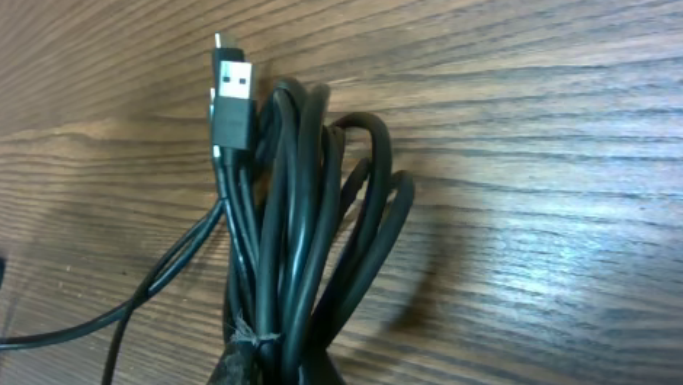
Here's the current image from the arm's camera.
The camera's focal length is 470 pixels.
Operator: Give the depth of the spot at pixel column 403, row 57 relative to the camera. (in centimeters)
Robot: 16.9 cm
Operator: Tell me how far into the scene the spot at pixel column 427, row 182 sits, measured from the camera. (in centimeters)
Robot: 15.7 cm
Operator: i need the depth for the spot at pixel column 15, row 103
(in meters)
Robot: 0.313 m
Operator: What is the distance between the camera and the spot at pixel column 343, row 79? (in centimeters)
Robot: 17.9 cm
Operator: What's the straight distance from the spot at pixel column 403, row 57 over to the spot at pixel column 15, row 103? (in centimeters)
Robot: 29.4 cm
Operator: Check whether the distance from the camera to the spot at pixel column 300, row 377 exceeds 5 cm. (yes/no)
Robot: yes
